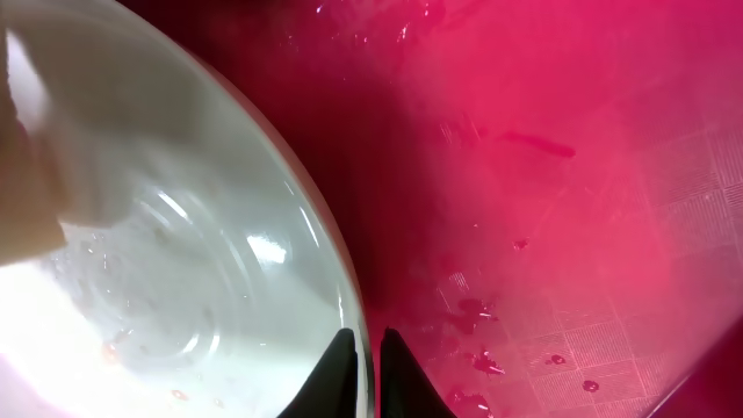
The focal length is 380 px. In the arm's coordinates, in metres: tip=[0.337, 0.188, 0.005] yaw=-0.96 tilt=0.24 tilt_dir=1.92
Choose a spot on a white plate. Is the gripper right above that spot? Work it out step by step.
White plate: pixel (174, 319)
Where the gripper would land: (378, 314)
Offset right in the picture ≈ -0.069 m
Offset up in the picture ≈ -0.013 m
Picture right, in the arm's axes = (cos(yaw), sin(yaw)) = (cos(-0.96), sin(-0.96)) = (0.574, -0.819)
Picture up, in the arm's axes = (-sin(yaw), cos(yaw)) = (0.819, 0.574)
Move = offset right × picture right + offset up × picture up = -0.069 × (0.574, -0.819) + (-0.013) × (0.819, 0.574) = (-0.050, 0.049) m
Goal = tip + move = (0.337, 0.188) + (-0.050, 0.049) = (0.287, 0.237) m
Length of the move = √((-0.050)² + 0.049²) = 0.070 m
Lined up (within 0.02 m)? 0.070 ≥ 0.02, so no
